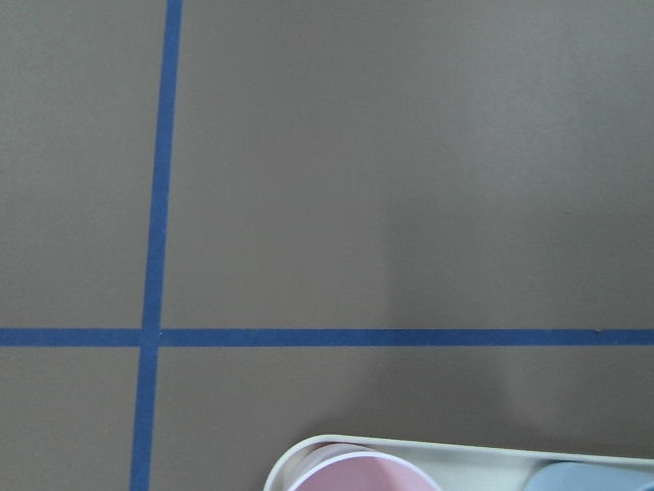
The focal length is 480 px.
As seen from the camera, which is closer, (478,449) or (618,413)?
(478,449)

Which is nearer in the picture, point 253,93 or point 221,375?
point 221,375

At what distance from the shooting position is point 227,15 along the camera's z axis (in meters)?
0.318

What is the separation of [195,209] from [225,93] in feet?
0.260

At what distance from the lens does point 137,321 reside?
26.7cm

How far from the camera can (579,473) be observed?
0.233m

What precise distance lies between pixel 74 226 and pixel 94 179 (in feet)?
0.100

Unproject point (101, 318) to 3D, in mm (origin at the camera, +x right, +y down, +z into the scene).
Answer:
(-126, 39, 266)

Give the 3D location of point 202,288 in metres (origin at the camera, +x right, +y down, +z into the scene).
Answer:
(-0.072, 0.023, 0.275)

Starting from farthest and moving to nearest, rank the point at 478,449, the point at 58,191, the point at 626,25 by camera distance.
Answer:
1. the point at 626,25
2. the point at 58,191
3. the point at 478,449

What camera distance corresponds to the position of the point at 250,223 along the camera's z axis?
28.7cm

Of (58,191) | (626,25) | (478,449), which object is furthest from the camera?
(626,25)

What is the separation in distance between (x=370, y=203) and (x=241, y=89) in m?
0.111

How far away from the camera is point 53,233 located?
274 mm

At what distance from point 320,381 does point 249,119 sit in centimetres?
16.7

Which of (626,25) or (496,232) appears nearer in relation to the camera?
(496,232)

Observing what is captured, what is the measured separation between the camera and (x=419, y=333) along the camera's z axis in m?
0.281

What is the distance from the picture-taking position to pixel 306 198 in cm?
29.4

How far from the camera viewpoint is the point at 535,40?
0.338 m

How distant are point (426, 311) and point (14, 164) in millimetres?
260

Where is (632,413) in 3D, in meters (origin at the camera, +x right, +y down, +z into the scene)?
(0.182, 0.099, 0.282)

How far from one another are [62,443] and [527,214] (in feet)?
0.988

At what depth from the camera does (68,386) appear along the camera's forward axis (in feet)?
0.841
